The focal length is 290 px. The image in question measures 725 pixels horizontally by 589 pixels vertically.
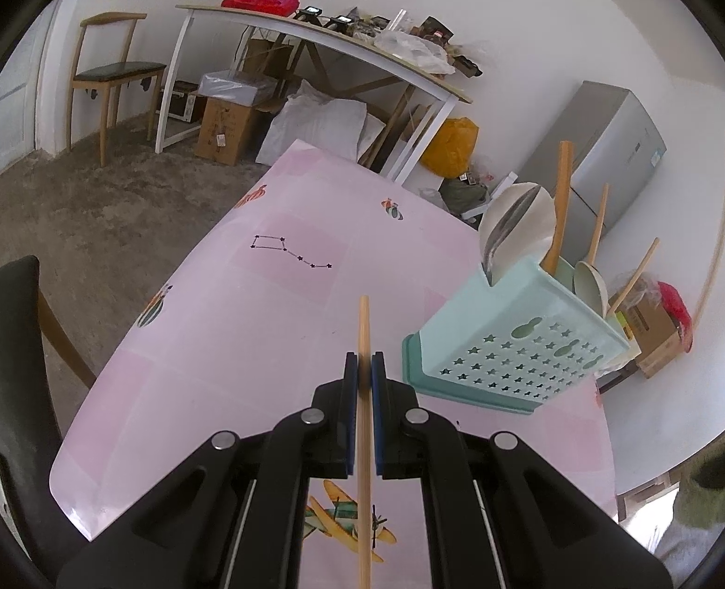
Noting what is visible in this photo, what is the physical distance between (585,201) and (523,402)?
5.940ft

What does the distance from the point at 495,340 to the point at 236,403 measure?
6.67 inches

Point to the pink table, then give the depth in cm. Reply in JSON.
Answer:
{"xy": [280, 284], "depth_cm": 22.8}

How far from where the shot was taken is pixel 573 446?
261 mm

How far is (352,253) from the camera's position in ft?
0.987

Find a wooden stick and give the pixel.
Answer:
[364, 330]

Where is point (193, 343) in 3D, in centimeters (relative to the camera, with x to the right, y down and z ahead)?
(-11.1, 3.2, 16.2)

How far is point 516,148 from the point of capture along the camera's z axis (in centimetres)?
173.6

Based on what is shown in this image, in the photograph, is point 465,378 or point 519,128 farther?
point 519,128

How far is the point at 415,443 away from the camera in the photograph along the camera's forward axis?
2.54 inches

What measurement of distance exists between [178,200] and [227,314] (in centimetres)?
95.8

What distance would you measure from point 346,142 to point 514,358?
4.581ft

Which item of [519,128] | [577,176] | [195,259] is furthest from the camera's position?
[519,128]

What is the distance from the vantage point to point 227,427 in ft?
0.461

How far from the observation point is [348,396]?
7.7 centimetres

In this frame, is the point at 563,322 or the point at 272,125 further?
the point at 272,125

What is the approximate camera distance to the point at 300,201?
0.320 meters

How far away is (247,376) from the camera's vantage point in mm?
167

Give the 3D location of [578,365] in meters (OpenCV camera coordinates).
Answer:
(0.190, 0.063, 0.193)

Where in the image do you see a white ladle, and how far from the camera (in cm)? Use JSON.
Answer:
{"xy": [518, 228], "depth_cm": 16.8}
